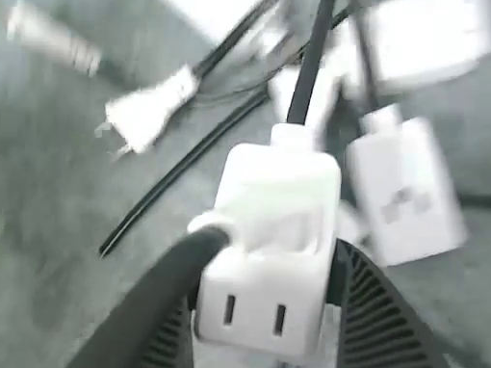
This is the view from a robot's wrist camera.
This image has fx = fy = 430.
If a person has spotted the white plug at (139, 116), is looking leftward in the picture the right advice for finding the corded socket block at (263, 287)?
No
Scanning the photo from the right edge inward, does the corded socket block at (263, 287) show up later than the white plug at (139, 116)?
No
Which would a tape measure from the camera show a bigger reading for, the corded socket block at (263, 287) or the white plug at (139, 116)?
The white plug
